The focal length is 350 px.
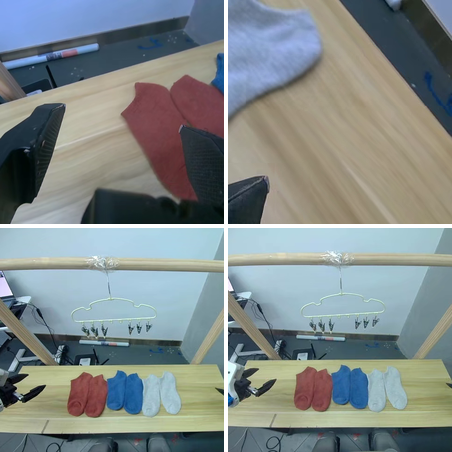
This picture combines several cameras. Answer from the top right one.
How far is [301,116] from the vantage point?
0.946ft

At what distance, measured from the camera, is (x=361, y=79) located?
1.069 ft

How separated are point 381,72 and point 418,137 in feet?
0.236

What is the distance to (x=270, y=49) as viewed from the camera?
0.295 metres

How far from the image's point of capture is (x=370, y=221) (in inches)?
10.32

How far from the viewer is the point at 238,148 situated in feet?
0.841

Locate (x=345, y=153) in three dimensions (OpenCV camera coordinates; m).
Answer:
(0.005, 0.035, 0.286)

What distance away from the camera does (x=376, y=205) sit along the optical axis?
0.888 ft

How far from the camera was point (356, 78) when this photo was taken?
0.325 m

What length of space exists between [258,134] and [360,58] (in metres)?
0.126

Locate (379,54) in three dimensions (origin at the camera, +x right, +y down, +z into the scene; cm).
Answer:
(3.8, -5.5, 34.4)

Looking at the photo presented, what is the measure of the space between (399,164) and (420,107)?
0.213 feet

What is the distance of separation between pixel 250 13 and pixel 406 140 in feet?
0.568

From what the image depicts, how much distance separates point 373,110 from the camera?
0.314 metres

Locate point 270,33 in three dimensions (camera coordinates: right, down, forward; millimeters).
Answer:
(-58, -66, 307)

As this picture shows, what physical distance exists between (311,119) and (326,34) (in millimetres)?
92

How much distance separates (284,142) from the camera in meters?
0.272

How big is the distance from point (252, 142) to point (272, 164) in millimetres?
22
